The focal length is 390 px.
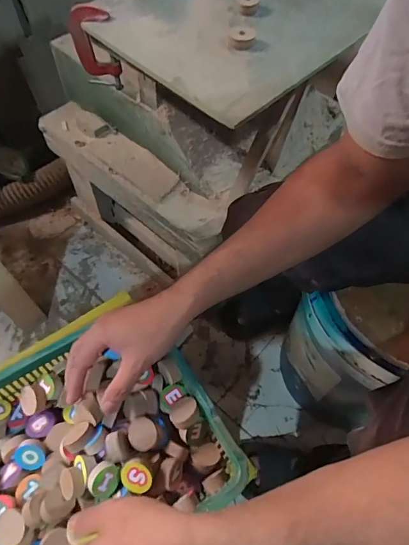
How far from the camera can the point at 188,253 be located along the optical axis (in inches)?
27.06

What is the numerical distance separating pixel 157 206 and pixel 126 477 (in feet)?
1.425

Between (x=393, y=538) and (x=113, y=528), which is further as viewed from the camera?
(x=113, y=528)

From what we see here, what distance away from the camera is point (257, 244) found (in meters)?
0.374

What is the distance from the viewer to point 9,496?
15.44 inches

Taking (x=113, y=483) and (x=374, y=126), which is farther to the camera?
(x=113, y=483)

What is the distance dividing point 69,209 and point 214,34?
2.461 feet

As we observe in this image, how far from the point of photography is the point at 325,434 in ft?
2.599

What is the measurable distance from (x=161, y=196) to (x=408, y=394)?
0.484 meters

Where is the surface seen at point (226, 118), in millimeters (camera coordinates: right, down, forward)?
(21, -145, 368)

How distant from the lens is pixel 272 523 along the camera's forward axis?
0.810 feet

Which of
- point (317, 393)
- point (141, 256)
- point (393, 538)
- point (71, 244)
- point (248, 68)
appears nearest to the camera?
point (393, 538)

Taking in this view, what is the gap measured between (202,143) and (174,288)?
13.98 inches

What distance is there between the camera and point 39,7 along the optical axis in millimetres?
1046

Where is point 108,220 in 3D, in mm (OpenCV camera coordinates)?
(-249, -135, 1019)

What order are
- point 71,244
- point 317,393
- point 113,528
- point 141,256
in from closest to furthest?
1. point 113,528
2. point 317,393
3. point 141,256
4. point 71,244

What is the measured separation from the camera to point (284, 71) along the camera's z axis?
40.1 centimetres

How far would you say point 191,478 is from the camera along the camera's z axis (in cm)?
40.2

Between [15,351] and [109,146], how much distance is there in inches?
20.22

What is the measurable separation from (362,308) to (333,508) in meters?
0.338

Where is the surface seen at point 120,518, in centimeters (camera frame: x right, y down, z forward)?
(-5.9, 17.3, 27.3)

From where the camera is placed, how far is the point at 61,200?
1096 mm

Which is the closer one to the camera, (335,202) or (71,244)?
(335,202)
